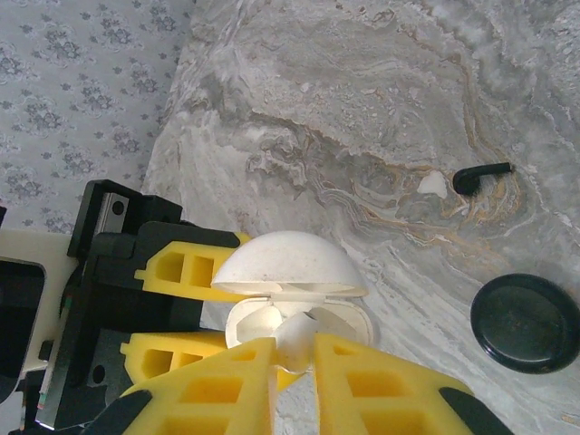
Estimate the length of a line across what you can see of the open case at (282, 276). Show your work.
True span ~ 3.2 cm
Edge pixels: (268, 234), (307, 345)
Span in the image = sqrt((307 - 268)**2 + (345 - 234)**2) = 118 px
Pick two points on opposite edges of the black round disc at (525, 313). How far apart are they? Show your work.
True span ~ 4.8 cm
Edge pixels: (525, 274), (525, 372)
Span in the image = 372 - 274 = 98 px
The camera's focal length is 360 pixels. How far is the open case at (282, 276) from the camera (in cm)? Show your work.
Distance from the camera = focal length * true span / span in the image = 360 * 3.2 / 118 = 9.8 cm
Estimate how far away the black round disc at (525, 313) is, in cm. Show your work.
Distance from the camera = focal length * true span / span in the image = 360 * 4.8 / 98 = 17.6 cm
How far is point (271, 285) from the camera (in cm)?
9.7
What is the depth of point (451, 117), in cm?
24.0
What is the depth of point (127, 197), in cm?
14.8
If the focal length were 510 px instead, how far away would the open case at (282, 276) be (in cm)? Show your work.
Distance from the camera = focal length * true span / span in the image = 510 * 3.2 / 118 = 13.8 cm
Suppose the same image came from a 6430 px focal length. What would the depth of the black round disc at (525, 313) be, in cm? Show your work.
Distance from the camera = focal length * true span / span in the image = 6430 * 4.8 / 98 = 314.9 cm
